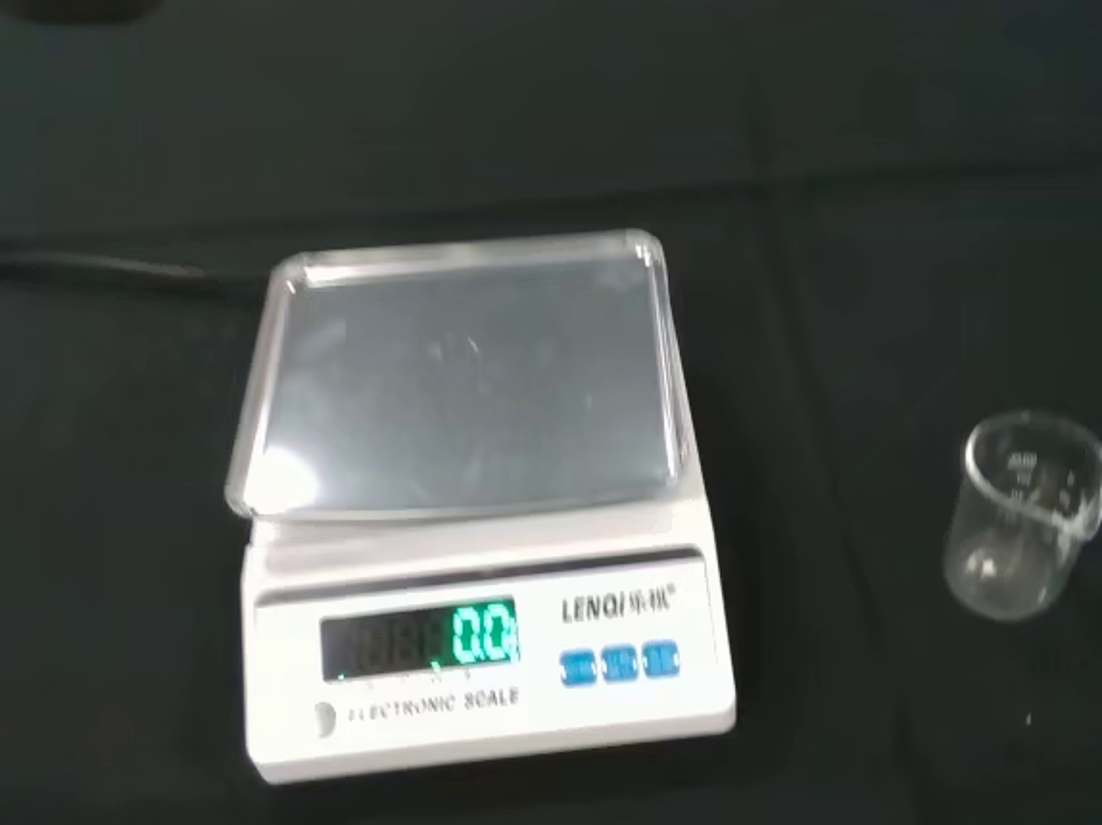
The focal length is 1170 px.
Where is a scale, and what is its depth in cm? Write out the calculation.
Location: (482, 568)
Edges: (252, 523), (700, 472)
Size in the image = √((700 - 252)² + (523 - 472)²) = 451 px
Real size ≈ 18.4 cm
Depth = focal length × real size / size in the image = 1170 × 18.4 / 451 = 47.7 cm
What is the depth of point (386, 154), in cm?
73.2
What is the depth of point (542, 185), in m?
0.705
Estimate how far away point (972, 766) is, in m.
0.452
